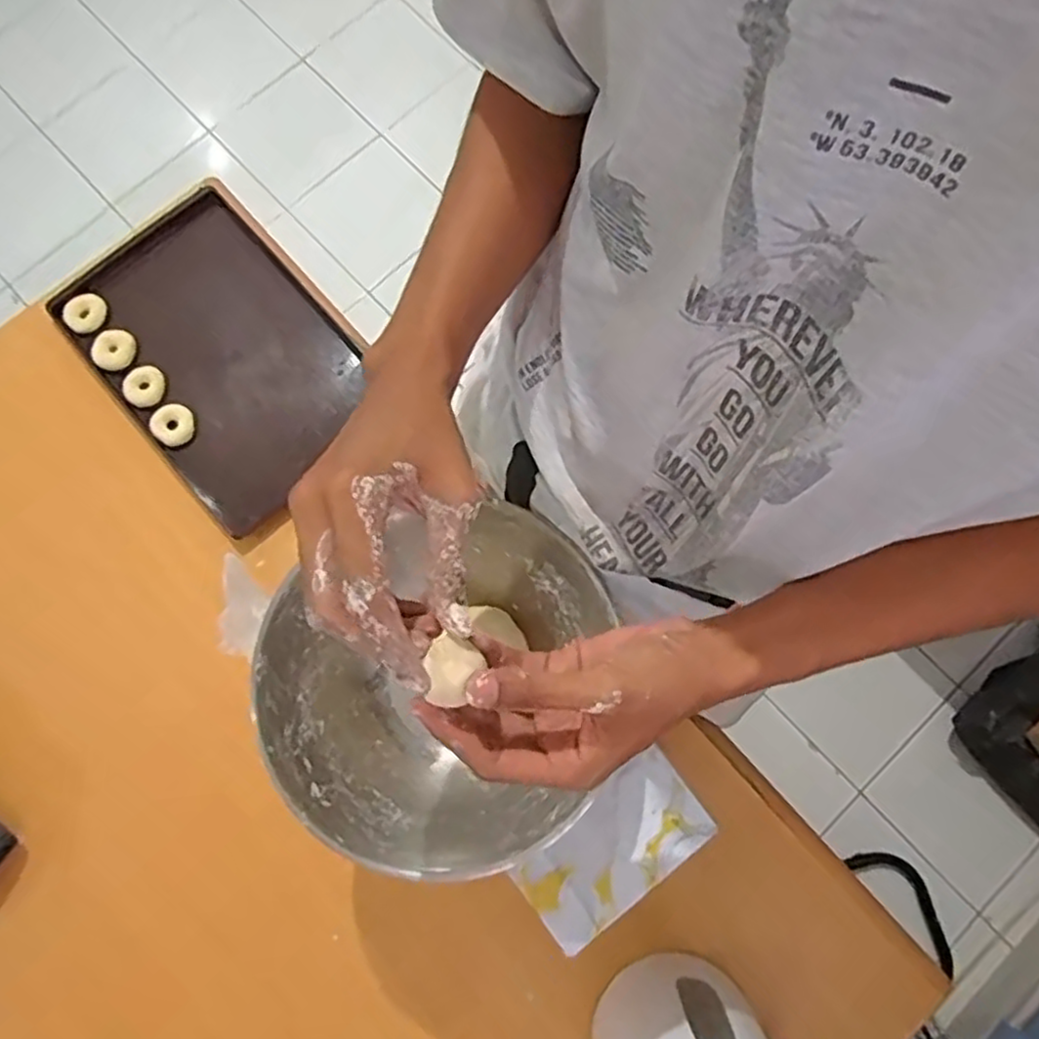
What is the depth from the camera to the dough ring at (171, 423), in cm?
79.2
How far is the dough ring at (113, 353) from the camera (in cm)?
80.2
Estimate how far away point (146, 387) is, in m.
0.792
